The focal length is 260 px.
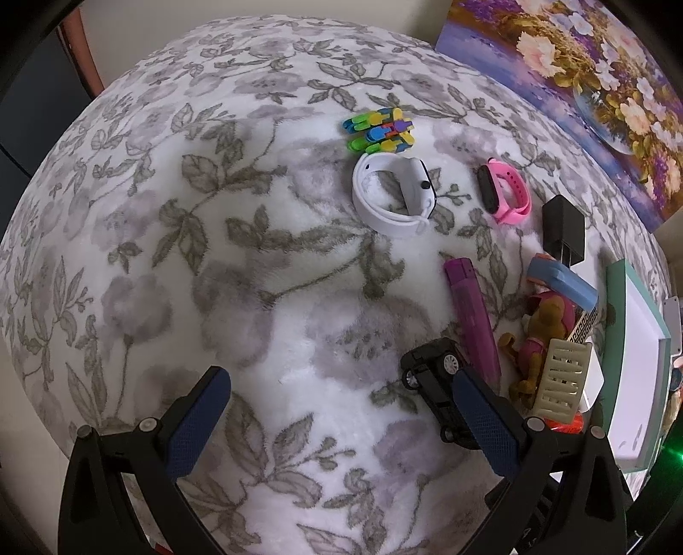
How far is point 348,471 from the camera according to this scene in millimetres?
126

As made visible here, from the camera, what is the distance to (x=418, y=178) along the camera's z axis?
5.54 inches

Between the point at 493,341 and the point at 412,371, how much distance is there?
0.199 ft

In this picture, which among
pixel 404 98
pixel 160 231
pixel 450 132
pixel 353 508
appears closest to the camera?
pixel 353 508

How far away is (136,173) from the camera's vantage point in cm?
16.0

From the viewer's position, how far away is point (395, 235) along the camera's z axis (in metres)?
0.161

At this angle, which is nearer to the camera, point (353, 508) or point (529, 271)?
point (353, 508)

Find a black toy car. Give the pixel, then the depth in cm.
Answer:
(436, 376), 11.7 cm

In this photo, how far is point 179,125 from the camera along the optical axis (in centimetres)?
17.6

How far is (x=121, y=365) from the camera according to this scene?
0.125 meters

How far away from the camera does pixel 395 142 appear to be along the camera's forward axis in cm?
16.2

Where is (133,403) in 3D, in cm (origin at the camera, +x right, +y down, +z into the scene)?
(-13.4, 7.2, 12.0)

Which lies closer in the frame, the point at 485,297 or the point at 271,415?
the point at 271,415

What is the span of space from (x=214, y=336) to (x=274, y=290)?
4.5 centimetres

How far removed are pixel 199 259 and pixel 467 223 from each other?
188 millimetres

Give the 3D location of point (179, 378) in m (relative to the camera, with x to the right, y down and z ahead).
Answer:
(-0.096, 0.050, 0.129)

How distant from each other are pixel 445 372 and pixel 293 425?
0.085 meters

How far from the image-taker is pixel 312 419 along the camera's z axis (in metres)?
0.132
